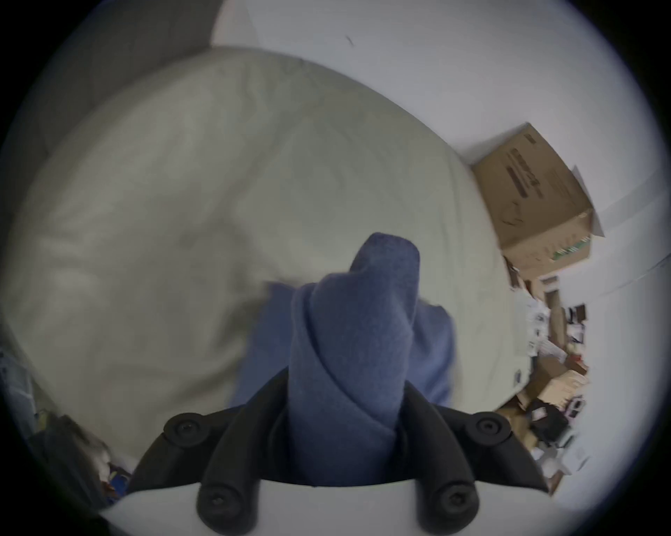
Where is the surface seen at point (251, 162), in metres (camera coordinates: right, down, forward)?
(-0.115, -0.145, 0.230)

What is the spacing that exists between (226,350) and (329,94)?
608 mm

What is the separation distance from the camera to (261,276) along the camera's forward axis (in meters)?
0.199

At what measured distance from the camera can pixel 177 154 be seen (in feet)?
0.583

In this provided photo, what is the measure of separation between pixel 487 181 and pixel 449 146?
0.912 feet

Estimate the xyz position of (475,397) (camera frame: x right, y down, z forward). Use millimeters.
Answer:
(356, 330, 354)

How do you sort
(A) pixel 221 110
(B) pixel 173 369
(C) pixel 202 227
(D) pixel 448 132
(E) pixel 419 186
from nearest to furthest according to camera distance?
(B) pixel 173 369 < (C) pixel 202 227 < (A) pixel 221 110 < (E) pixel 419 186 < (D) pixel 448 132

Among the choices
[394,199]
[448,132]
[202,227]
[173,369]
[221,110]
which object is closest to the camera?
[173,369]

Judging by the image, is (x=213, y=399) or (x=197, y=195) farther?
(x=197, y=195)

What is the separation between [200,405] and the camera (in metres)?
0.129

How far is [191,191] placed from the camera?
0.180 metres

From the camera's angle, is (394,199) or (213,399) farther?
(394,199)

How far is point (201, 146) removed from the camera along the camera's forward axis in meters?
0.198

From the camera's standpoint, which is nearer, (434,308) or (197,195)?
(197,195)

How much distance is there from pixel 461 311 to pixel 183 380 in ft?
1.636

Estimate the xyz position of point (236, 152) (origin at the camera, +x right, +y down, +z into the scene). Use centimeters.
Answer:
(-13.8, -16.1, 22.3)

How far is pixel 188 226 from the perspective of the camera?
6.73 inches

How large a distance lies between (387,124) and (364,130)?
0.545ft

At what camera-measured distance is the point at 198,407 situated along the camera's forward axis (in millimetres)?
127

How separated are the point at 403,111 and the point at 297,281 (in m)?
0.922

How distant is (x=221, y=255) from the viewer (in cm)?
18.3

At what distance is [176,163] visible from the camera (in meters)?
0.175

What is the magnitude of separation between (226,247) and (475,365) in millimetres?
569
